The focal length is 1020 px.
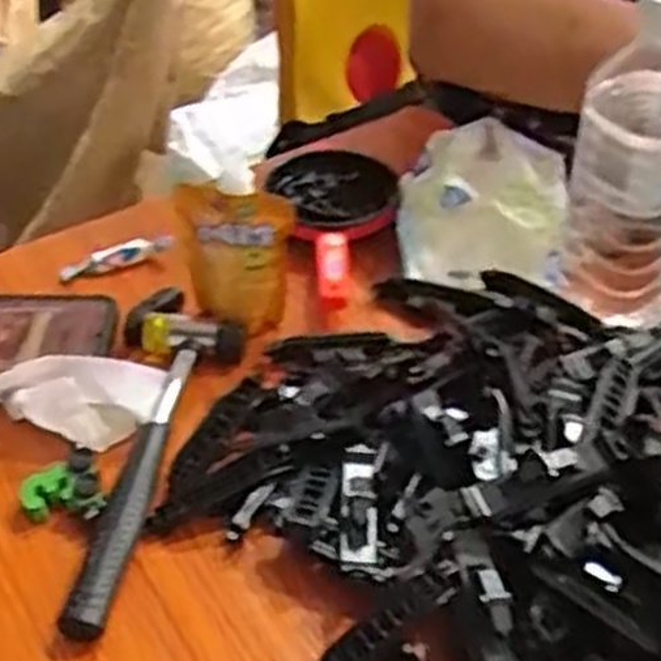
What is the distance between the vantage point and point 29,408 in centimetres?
55.7

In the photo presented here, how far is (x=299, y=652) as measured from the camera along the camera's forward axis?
1.551 feet

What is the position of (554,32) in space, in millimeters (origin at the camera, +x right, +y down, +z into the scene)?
(137, -184, 643)

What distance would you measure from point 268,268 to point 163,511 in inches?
6.48

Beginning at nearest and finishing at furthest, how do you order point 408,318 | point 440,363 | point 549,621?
1. point 549,621
2. point 440,363
3. point 408,318

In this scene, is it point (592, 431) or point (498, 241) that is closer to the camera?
point (592, 431)

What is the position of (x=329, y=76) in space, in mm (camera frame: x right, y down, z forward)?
(-1, -302, 1228)

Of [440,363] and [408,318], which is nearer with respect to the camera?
[440,363]

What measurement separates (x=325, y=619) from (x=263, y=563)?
44mm

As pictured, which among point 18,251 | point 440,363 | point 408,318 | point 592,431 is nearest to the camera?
point 592,431

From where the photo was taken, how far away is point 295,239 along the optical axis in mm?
719

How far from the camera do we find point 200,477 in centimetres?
53.0

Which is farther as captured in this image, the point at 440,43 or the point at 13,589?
the point at 440,43

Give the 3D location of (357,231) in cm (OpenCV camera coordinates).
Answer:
(1.8, -6.7, 69.9)

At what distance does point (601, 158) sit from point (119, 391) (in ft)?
0.94

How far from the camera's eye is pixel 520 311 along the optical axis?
62.5cm

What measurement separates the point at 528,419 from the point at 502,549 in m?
0.07

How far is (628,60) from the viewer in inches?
20.91

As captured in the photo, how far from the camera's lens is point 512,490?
1.517 feet

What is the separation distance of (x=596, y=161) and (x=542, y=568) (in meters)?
0.23

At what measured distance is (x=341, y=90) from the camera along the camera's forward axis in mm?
1253

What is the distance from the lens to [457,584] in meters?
0.46

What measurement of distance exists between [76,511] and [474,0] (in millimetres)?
379
